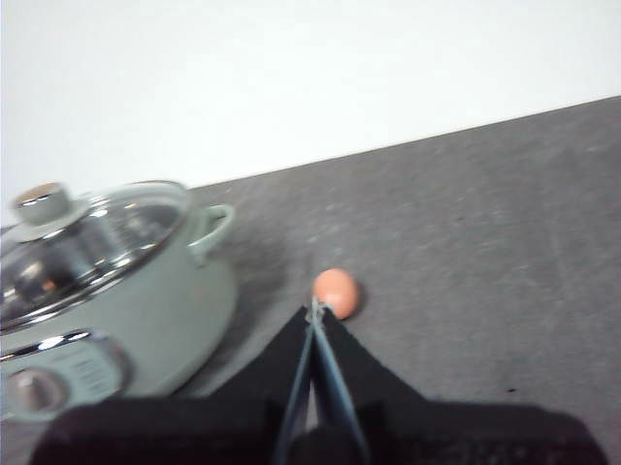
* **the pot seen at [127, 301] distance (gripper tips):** 9.9 in
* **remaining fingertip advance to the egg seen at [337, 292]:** 9.7 in
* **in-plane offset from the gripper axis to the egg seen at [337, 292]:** Right 0.7 in, down 5.1 in
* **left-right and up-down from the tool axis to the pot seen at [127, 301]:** Left 5.7 in, down 3.9 in
